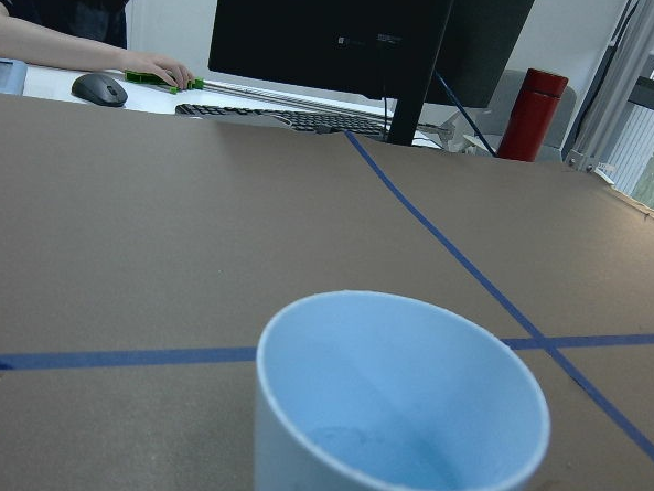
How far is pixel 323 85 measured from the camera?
0.74m

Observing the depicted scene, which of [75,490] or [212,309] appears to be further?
[212,309]

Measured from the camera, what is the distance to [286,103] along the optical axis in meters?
1.12

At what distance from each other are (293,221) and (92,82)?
66.1 cm

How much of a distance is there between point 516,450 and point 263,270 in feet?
0.69

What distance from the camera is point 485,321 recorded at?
332 millimetres

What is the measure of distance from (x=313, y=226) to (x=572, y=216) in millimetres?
328

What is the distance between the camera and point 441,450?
169mm

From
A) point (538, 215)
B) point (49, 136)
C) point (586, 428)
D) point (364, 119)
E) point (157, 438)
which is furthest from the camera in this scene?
point (364, 119)

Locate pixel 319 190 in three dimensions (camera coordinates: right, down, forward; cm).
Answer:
(-0.7, -5.1, 46.8)

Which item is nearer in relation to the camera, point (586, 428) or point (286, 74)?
point (586, 428)

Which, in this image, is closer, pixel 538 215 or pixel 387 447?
pixel 387 447

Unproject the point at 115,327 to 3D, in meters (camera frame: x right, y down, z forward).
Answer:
(-0.105, 0.040, 0.250)

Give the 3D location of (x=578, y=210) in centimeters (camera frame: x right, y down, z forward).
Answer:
(29.3, -4.1, 59.4)

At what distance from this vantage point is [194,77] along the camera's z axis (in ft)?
3.62

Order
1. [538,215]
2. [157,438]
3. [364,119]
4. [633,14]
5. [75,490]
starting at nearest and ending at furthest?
[75,490] → [157,438] → [538,215] → [633,14] → [364,119]

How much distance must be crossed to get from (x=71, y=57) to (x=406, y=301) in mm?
1076

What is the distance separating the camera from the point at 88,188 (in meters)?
0.37

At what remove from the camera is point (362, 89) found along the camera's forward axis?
767 mm

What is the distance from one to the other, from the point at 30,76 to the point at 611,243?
3.162 feet

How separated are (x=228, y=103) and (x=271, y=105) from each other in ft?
0.35

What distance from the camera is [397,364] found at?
179mm

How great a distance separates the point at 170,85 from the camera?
1.06 m
